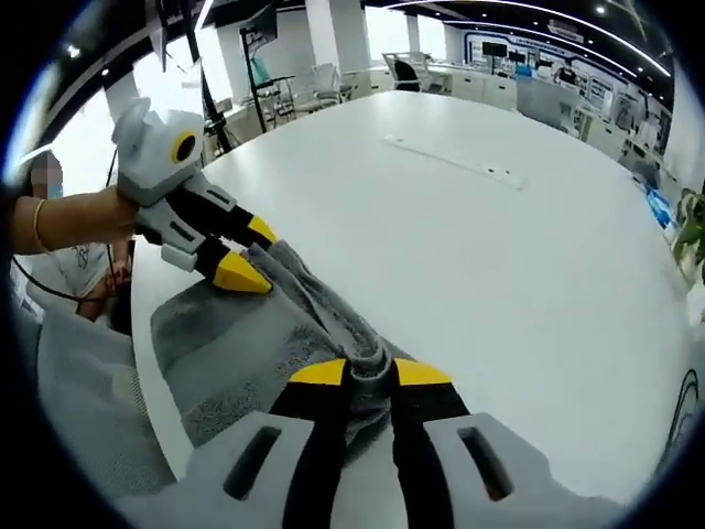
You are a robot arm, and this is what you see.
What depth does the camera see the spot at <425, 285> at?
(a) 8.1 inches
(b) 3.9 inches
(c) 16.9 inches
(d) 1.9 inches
a
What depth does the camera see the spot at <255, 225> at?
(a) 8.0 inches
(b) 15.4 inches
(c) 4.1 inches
a
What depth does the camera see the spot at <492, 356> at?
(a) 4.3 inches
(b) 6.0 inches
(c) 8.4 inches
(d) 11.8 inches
b
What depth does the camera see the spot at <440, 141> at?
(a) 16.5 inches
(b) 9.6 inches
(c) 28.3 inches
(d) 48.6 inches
a
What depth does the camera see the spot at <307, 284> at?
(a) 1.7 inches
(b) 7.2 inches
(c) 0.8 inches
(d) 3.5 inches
b
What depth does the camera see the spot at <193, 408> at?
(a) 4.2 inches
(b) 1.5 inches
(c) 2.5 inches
a
